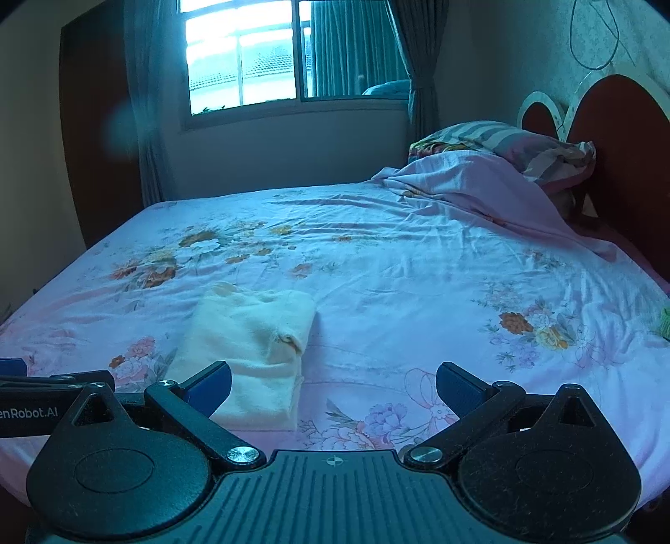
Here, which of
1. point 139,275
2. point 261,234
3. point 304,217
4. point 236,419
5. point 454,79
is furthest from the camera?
point 454,79

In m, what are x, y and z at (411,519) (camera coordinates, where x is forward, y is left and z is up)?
(0.039, -0.012, -0.037)

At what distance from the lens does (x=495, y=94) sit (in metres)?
1.433

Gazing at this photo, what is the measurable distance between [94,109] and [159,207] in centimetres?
149.2

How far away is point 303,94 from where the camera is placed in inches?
73.01

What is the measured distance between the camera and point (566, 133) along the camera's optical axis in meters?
0.896

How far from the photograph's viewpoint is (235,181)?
1.997 m

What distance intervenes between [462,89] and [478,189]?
143.6 centimetres

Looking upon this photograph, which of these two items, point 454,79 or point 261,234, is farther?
point 454,79

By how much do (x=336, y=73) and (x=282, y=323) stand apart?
2.217 metres

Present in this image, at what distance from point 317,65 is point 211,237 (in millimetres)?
1816

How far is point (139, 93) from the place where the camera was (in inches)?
59.59

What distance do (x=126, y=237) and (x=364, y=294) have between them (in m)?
0.978

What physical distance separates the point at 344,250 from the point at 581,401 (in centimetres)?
65.8

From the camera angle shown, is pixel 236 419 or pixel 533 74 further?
pixel 533 74

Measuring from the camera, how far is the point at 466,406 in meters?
0.101

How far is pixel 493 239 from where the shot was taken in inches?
29.00

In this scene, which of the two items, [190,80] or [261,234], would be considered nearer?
[261,234]

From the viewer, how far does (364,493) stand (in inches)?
1.83

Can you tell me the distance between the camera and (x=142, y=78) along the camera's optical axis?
4.803ft

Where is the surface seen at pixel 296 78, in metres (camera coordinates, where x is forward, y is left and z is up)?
(1.797, 0.264, 1.454)

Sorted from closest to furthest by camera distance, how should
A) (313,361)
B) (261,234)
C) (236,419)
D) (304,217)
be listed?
(236,419)
(313,361)
(261,234)
(304,217)

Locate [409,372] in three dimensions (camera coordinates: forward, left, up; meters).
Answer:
(0.385, -0.096, -0.107)
